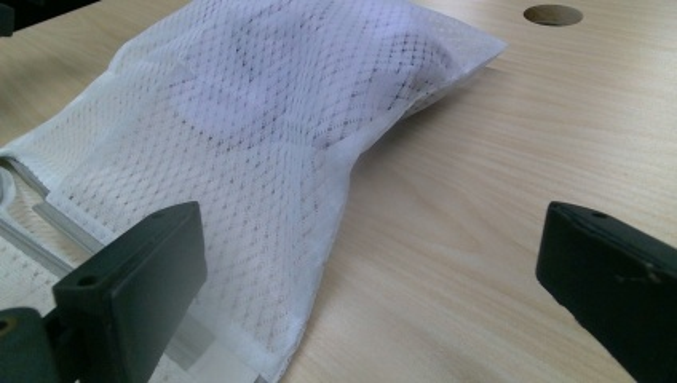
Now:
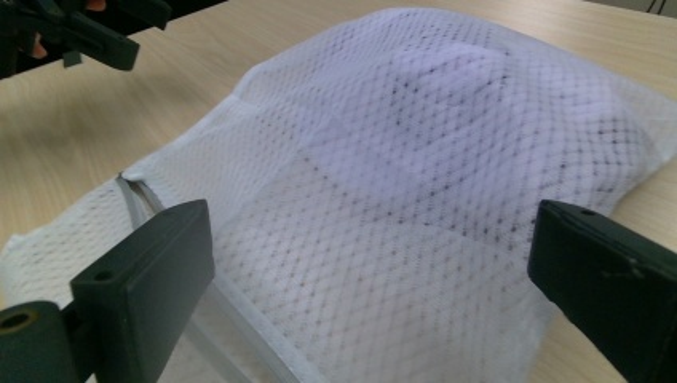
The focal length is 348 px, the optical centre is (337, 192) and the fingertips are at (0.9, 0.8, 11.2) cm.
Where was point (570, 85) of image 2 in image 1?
[375, 13]
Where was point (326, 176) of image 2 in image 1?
[175, 114]
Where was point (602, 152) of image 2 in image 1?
[393, 58]
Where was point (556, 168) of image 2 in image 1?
[356, 74]
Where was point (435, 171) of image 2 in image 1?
[266, 95]
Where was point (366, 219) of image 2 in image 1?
[211, 144]
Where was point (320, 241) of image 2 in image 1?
[170, 168]
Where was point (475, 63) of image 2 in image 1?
[294, 1]
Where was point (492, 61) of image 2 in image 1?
[314, 2]
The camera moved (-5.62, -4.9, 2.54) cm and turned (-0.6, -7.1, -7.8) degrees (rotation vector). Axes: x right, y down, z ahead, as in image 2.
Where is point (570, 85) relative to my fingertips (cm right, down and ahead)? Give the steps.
Same point in image 1: (375, 13)
Lens distortion: small
Corrected for the turn = (375, 13) rotated by (0.6, 7.1, 7.8) degrees = (445, 14)
Parallax in x = 445 - 570 = -125 px
Pixels from centre = 445 - 337 = 108 px
Depth = (focal length × move right - pixels from centre × move ahead) / parallax = (348 × (-5.62) - 108 × 2.54) / (-125) = (-1955.76 - 274.32) / (-125) = -2230.08 / (-125) = 17.8 cm
Right of the camera ≈ 12.1 cm
Down from the camera ≈ -5.5 cm
From the fingertips = (right, down, depth) - fingertips = (12.1, -5.5, 17.8) - (0.9, 0.8, 11.2) = (11.2, -6.3, 6.6) cm
If I closed now, would that point be between the fingertips? no
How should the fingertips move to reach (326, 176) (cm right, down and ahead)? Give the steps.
Same point in image 1: (175, 114)
Lens distortion: small
Corrected for the turn = (175, 114) rotated by (0.6, 7.1, 7.8) degrees = (236, 96)
Parallax in x = 236 - 326 = -90 px
Pixels from centre = 236 - 337 = -101 px
Depth = (focal length × move right - pixels from centre × move ahead) / parallax = (348 × (-5.62) - (-101) × 2.54) / (-90) = (-1955.76 - (-256.54)) / (-90) = -1699.22 / (-90) = 18.9 cm
Right of the camera = (x - centre x) × depth / focal length = (326 - 337) × 18.9 / 348 = -0.6 cm
Down from the camera = (y - centre y) × depth / focal length = (176 - 192) × 18.9 / 348 = -0.9 cm
From the fingertips = (right, down, depth) - fingertips = (-0.6, -0.9, 18.9) - (0.9, 0.8, 11.2) = (-1.5, -1.7, 7.7) cm
If I closed now, would that point be between the fingertips? no
